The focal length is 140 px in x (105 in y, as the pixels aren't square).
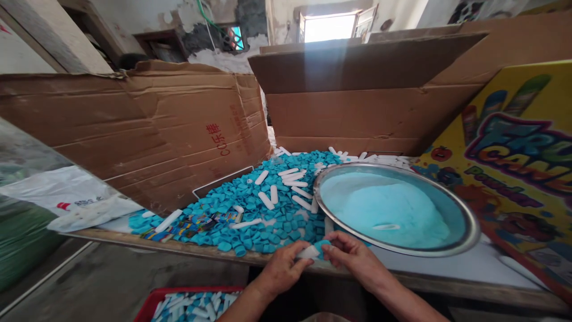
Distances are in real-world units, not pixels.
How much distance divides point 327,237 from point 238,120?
1.553ft

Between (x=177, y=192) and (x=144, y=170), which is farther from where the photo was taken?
(x=177, y=192)

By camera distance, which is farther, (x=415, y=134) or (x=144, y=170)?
(x=415, y=134)

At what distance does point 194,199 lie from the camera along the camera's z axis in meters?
0.486

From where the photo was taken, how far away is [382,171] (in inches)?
20.99

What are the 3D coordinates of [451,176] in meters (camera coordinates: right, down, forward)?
(0.568, 0.067, 0.468)

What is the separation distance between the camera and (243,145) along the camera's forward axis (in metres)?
0.512

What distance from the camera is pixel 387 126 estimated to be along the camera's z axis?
21.39 inches

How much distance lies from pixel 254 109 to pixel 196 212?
0.514m

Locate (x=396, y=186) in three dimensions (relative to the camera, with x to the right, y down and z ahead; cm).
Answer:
(34.1, 10.0, 41.7)

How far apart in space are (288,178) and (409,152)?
0.611 metres

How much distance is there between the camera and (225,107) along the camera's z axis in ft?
1.311

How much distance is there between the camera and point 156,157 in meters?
0.351

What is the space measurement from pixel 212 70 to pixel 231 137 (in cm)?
22.6

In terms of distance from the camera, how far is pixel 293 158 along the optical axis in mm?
662

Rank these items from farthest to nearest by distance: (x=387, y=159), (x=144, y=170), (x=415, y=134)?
1. (x=387, y=159)
2. (x=415, y=134)
3. (x=144, y=170)

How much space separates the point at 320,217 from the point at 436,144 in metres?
0.551

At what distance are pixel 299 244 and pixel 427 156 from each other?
0.652 meters

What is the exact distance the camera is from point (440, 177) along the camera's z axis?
0.502 meters

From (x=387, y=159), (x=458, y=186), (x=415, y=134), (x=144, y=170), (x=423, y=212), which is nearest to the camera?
(x=144, y=170)

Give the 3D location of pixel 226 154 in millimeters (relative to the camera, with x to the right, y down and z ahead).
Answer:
(-186, -30, 473)

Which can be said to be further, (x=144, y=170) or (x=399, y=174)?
(x=399, y=174)

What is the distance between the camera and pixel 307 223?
42.3cm
